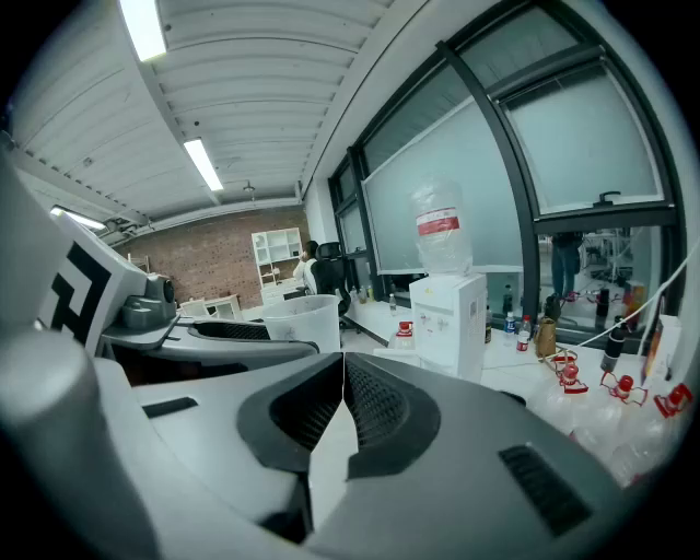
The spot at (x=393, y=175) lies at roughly 1.5 m from the camera.
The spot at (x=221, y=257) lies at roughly 2.9 m from the camera.
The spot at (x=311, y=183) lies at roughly 2.9 m from the camera.
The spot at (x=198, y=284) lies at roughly 2.8 m from the camera.
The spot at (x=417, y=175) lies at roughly 1.3 m from the camera.
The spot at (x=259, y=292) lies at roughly 3.3 m from the camera.
